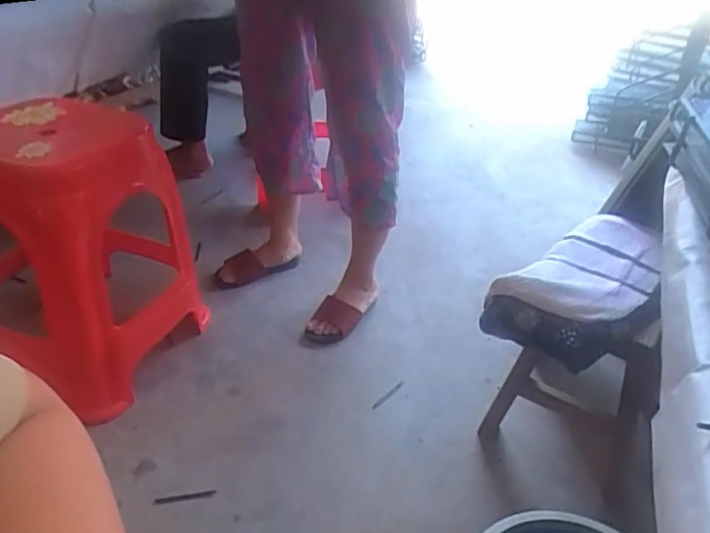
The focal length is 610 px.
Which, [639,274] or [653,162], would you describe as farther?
[653,162]

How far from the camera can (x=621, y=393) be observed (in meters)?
0.955

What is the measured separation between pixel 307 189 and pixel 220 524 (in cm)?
67.9

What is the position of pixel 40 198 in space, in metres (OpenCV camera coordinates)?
(-0.442, -0.096, 0.859)

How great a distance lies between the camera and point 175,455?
1.003 m

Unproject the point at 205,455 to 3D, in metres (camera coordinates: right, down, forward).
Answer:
(-0.246, 0.312, 1.004)

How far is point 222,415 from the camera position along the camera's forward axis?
109.1 centimetres

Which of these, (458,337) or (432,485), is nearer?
(432,485)

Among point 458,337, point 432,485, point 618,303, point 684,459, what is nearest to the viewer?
point 684,459

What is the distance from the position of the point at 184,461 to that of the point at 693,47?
2132 millimetres

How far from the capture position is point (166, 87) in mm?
1480

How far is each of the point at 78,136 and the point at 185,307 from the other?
0.349 metres

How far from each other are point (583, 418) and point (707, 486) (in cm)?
60.5

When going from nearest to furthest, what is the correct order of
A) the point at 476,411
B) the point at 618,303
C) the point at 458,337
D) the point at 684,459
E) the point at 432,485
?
the point at 684,459 < the point at 618,303 < the point at 432,485 < the point at 476,411 < the point at 458,337

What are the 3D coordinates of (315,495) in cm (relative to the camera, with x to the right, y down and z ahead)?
(-6.3, 36.7, 97.7)

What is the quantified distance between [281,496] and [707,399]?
2.208ft

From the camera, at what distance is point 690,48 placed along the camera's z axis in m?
2.127

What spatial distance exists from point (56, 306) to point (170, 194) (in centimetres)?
26.1

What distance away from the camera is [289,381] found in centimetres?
116.7

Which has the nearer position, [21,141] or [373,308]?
[21,141]

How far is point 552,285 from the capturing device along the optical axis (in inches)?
35.76

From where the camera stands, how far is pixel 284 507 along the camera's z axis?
3.138ft

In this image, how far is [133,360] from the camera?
1026 millimetres
